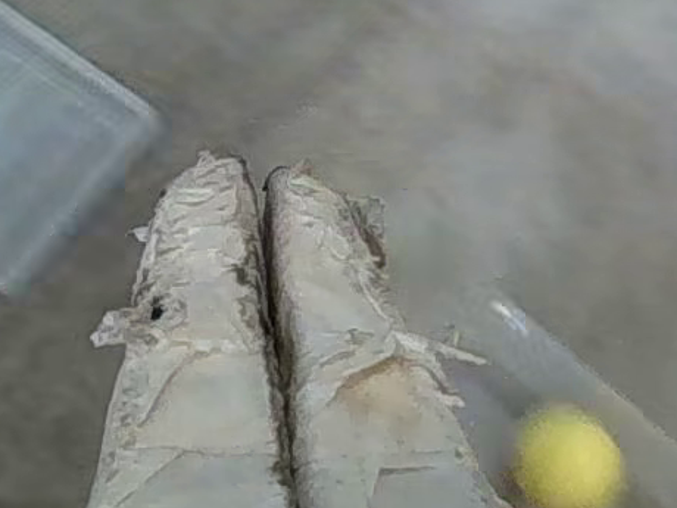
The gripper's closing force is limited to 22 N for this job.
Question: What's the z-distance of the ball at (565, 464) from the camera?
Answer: Around 60.9 centimeters.

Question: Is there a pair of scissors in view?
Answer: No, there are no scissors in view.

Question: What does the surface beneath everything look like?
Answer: A plain, mottled grey surface

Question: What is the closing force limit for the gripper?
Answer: 22 N

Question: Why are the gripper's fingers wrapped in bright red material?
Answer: They aren't red; the wrapping on the fingers is whitish and looks worn.

